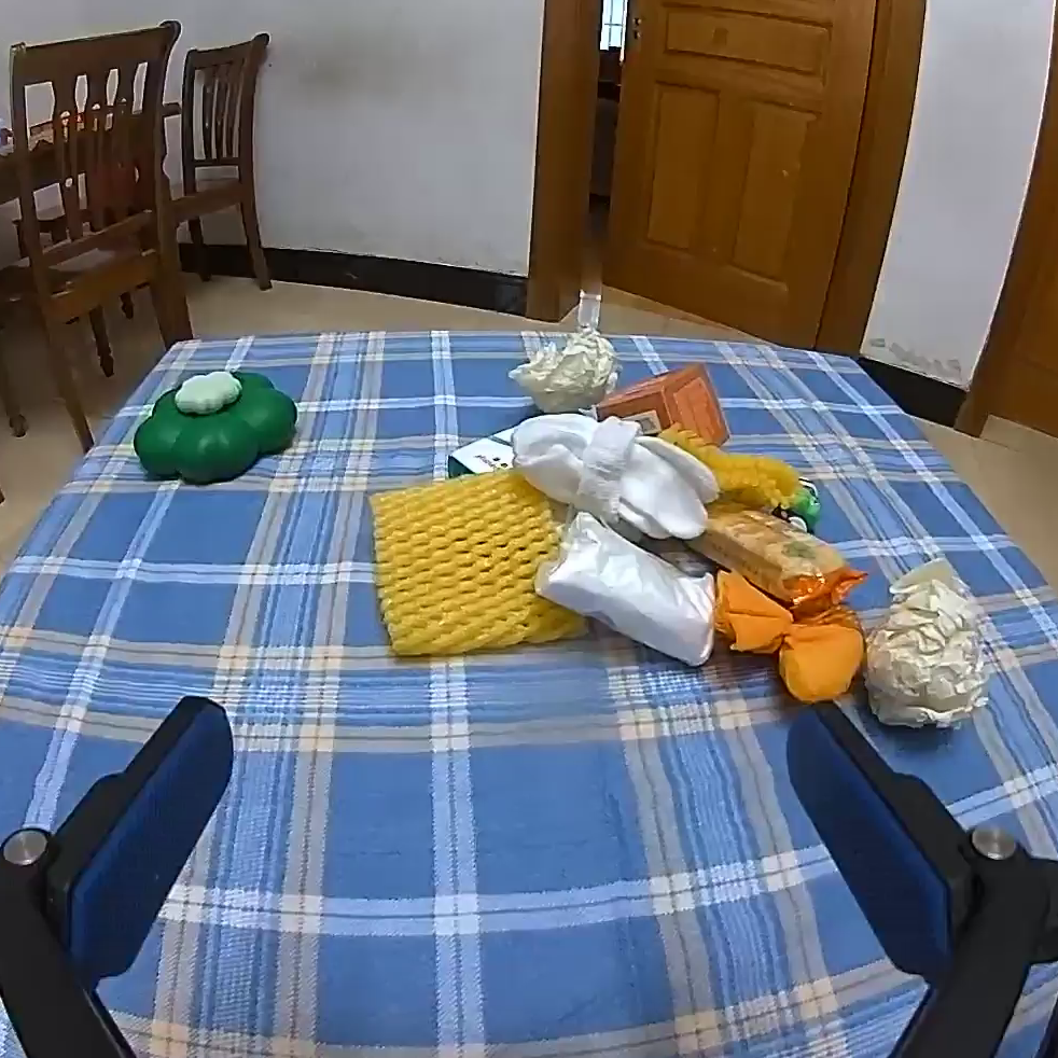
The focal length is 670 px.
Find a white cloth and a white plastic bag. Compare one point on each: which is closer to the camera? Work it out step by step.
White cloth: at (639, 483), depth ≈ 27.6 cm
White plastic bag: at (927, 672), depth ≈ 19.8 cm
Depths: 19.8 < 27.6
Closer: white plastic bag
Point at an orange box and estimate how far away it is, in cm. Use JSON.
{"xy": [669, 400], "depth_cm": 31.0}
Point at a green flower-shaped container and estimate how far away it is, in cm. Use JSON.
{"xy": [208, 448], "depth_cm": 32.1}
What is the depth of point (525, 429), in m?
0.276
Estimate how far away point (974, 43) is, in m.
1.016
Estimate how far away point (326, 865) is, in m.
0.181
